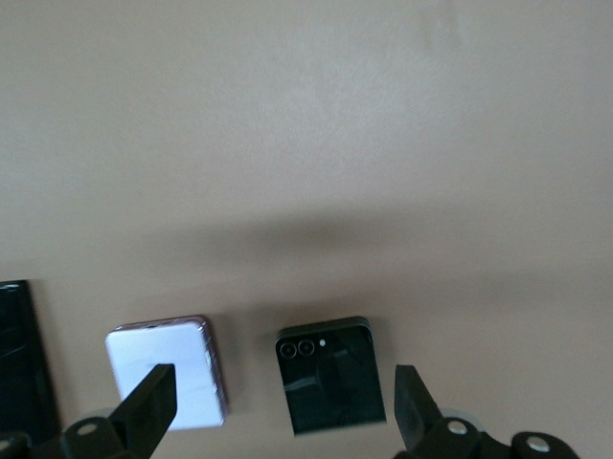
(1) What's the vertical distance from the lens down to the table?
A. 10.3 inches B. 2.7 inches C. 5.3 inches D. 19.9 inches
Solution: A
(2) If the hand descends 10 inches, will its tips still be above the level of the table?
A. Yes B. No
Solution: B
